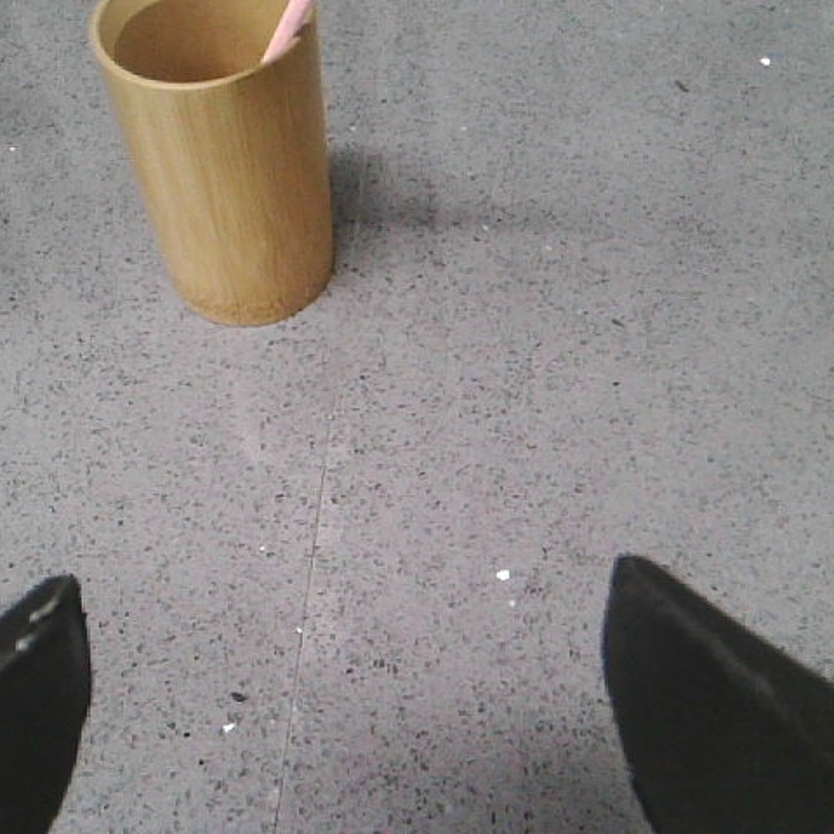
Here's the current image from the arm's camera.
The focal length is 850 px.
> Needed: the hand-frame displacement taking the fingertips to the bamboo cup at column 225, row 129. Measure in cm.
4.1 left, 5.5 up, 20.8 forward
